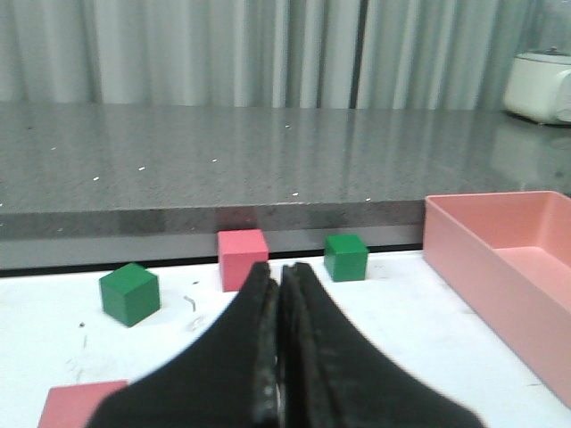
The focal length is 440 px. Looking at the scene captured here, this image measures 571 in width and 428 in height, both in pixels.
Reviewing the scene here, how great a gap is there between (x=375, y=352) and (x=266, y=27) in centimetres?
119.5

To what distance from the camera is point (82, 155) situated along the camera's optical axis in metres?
0.749

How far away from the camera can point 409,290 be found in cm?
60.5

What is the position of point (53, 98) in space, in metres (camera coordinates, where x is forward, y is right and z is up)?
(1.104, -0.581, 0.240)

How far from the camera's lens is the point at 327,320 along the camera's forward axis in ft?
0.289

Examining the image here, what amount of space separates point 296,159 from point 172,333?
1.332ft

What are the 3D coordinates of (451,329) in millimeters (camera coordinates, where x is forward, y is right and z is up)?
(535, 200, -164)

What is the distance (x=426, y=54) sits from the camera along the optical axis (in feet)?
4.250

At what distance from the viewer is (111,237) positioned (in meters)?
0.595

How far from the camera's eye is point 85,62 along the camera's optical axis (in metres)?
1.116

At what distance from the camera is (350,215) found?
2.143 ft

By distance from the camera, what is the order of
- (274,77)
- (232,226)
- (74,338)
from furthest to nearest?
1. (274,77)
2. (232,226)
3. (74,338)

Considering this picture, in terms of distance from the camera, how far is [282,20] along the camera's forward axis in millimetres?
1147

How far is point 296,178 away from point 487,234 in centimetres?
31.8

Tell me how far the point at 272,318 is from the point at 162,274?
546mm

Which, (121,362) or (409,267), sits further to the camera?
(409,267)

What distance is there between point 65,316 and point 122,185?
0.660ft

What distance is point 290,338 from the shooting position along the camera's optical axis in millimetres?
104

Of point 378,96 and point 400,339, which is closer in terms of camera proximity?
point 400,339

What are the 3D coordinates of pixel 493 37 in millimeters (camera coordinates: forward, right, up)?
(1281, 602, 457)

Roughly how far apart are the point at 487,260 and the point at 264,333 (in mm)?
508

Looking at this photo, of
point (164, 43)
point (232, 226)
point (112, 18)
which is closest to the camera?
point (232, 226)

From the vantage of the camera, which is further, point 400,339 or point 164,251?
point 164,251
